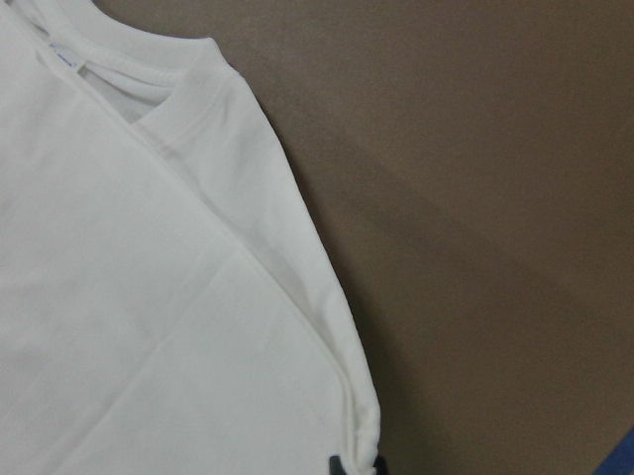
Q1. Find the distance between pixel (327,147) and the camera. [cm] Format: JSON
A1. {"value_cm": 22}

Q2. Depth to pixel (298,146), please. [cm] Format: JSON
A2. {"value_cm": 22}

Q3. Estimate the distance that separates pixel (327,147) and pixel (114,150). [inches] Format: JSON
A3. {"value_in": 4}

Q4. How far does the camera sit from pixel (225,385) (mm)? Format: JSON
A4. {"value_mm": 211}

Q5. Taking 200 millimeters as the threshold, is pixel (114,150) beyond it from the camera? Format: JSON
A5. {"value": true}

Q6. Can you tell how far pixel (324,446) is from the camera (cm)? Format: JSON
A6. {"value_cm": 18}

